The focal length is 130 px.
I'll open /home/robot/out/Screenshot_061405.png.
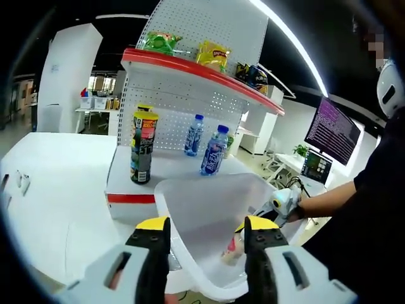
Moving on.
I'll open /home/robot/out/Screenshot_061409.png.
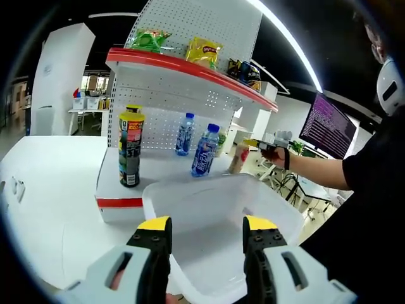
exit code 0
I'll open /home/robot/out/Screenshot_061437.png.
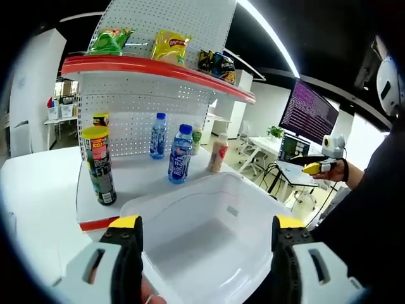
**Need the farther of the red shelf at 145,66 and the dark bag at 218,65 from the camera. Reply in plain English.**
Farther: the dark bag

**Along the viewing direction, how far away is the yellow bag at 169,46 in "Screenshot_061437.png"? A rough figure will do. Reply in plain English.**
That's 1 foot.

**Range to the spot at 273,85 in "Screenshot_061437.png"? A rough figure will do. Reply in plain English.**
The camera is 14 feet from the spot at 273,85 in "Screenshot_061437.png".

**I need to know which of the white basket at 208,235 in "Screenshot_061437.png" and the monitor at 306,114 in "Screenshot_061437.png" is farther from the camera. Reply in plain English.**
Looks like the monitor.

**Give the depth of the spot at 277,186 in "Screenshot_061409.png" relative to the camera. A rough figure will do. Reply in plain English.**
8 feet from the camera.

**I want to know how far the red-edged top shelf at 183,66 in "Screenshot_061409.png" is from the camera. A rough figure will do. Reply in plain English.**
It's about 1 foot away.

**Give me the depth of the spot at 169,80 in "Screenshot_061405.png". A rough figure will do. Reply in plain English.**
Close to 2 feet.

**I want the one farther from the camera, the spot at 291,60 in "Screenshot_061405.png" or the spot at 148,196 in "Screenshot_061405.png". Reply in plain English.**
That's the spot at 291,60 in "Screenshot_061405.png".

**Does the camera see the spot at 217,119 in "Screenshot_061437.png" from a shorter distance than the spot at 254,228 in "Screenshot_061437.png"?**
No

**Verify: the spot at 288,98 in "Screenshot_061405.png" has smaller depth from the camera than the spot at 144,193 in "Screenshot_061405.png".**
No

